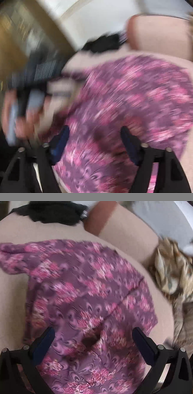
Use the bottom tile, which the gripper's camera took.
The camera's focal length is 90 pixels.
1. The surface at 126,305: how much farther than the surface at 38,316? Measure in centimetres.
14.3
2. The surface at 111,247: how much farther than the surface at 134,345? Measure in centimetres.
16.6
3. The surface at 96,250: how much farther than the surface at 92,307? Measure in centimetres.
6.2
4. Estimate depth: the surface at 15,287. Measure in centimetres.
14.9
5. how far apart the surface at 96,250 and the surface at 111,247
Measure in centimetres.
17.1
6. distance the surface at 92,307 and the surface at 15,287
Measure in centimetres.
19.4
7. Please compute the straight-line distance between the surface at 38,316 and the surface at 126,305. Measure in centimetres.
23.6
